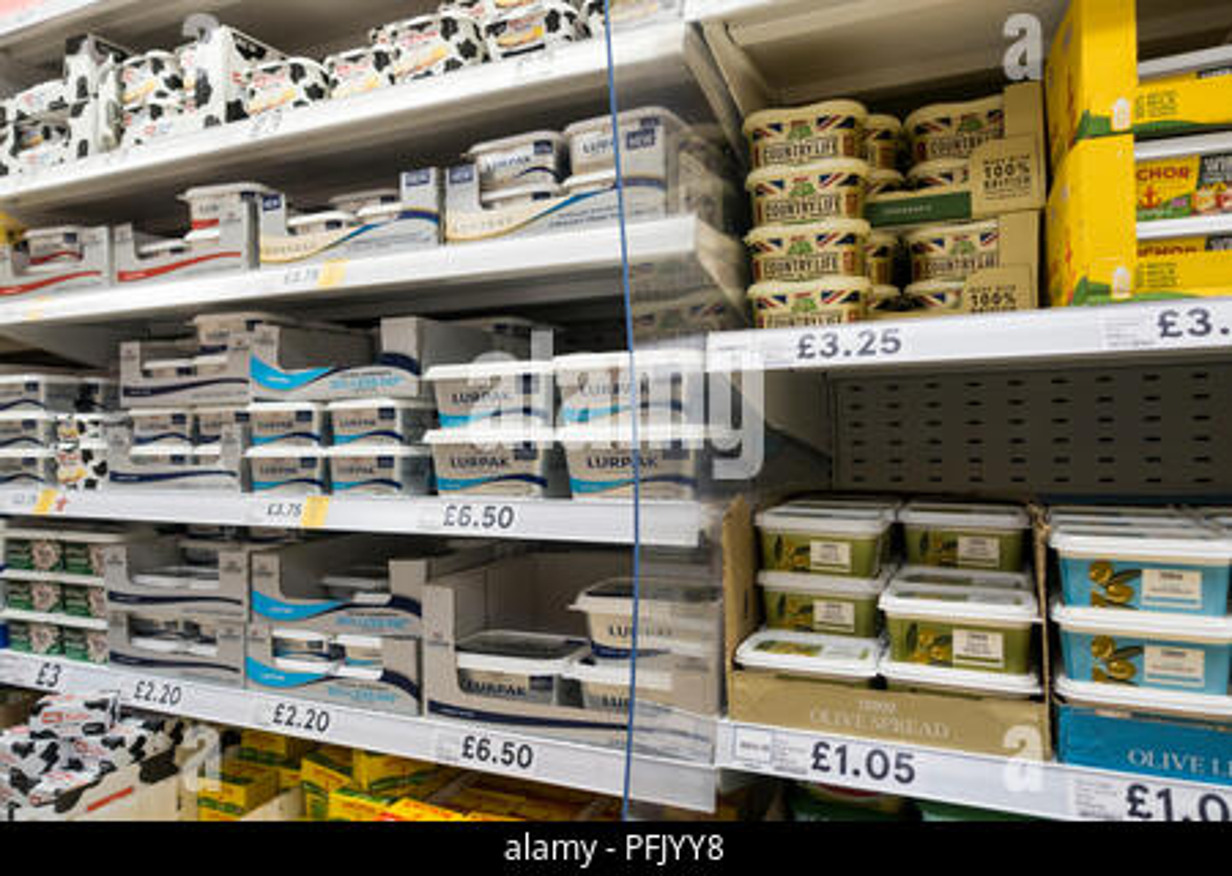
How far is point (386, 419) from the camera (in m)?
1.343
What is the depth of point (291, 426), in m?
1.405
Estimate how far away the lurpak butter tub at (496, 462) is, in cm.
124.3
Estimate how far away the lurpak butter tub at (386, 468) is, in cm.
134.1
